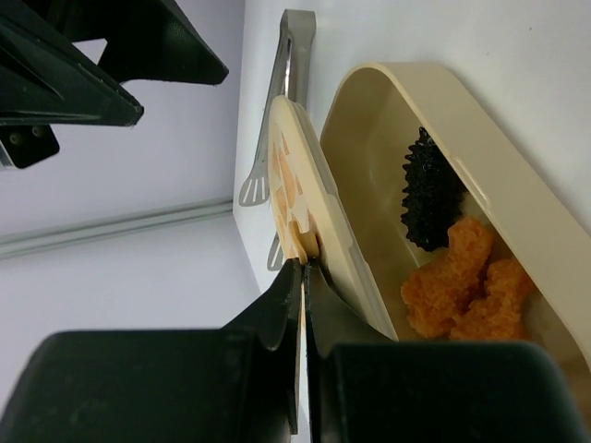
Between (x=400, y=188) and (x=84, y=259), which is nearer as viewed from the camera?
(x=400, y=188)

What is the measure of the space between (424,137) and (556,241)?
0.07 metres

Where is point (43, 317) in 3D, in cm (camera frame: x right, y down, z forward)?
(-42.6, 15.8, 59.2)

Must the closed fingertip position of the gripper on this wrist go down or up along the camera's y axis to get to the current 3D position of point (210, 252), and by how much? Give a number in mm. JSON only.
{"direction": "down", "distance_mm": 42}

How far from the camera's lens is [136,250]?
2.291 feet

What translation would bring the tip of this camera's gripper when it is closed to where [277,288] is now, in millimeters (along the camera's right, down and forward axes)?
(-8, 1, -41)

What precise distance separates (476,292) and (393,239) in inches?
2.94

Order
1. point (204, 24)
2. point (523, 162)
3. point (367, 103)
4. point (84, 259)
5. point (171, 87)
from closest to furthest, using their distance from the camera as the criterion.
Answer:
point (523, 162), point (367, 103), point (204, 24), point (171, 87), point (84, 259)

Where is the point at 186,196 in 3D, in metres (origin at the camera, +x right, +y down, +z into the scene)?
(-0.227, -0.052, 0.724)

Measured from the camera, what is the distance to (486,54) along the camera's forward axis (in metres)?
0.16

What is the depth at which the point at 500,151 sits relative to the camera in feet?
0.47

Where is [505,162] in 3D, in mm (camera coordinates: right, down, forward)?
(81, -23, 141)

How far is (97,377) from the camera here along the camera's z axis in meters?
0.03

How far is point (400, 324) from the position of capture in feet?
0.67

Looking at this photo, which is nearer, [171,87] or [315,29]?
[315,29]

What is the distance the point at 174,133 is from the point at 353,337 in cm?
59.5

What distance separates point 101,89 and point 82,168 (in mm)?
516

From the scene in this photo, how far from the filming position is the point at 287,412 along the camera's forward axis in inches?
2.47

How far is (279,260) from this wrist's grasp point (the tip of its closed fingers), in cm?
25.9

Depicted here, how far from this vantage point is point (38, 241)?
2.131ft

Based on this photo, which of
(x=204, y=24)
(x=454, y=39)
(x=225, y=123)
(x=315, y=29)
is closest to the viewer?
(x=454, y=39)

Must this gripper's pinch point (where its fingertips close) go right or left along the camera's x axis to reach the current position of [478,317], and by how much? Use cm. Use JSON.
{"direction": "right", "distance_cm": 7.7}

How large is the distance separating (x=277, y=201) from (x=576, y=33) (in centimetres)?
14.1

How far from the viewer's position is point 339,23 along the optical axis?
0.27 meters

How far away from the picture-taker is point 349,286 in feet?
0.38

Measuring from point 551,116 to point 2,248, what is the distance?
31.29 inches

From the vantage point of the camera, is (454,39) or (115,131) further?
(115,131)
